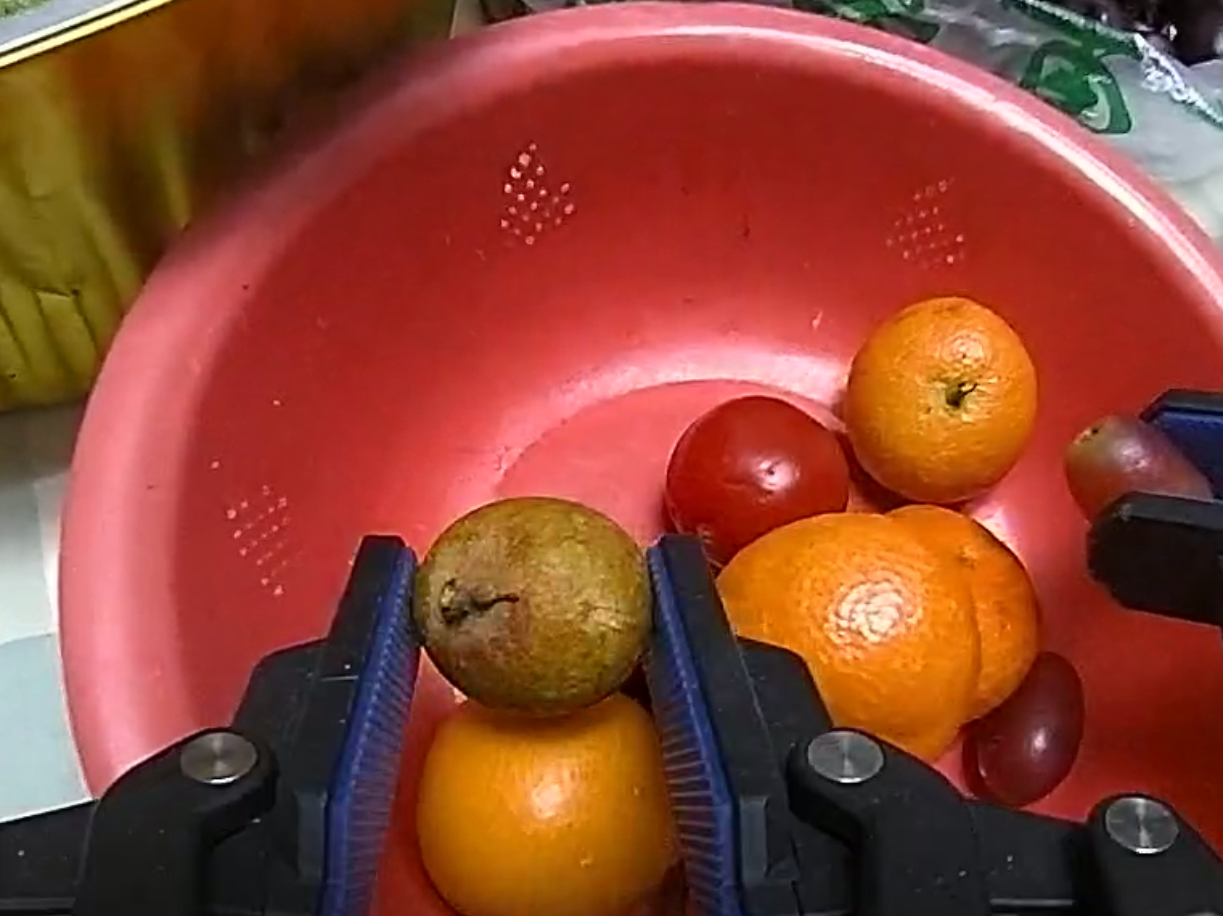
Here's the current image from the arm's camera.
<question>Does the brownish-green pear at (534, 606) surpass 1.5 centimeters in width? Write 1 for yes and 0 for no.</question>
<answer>1</answer>
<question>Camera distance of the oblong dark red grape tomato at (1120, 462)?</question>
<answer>From the lens, the oblong dark red grape tomato at (1120, 462) is about 12.4 centimeters away.</answer>
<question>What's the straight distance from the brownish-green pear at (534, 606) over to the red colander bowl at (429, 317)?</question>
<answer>Going straight from the brownish-green pear at (534, 606) to the red colander bowl at (429, 317) covers 7.7 centimeters.</answer>
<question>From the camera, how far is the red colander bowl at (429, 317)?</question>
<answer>The camera depth at the red colander bowl at (429, 317) is 17.1 centimeters.</answer>
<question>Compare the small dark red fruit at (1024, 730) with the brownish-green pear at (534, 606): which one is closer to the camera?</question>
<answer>Checking the small dark red fruit at (1024, 730) against the brownish-green pear at (534, 606), the one with less depth is the brownish-green pear.</answer>
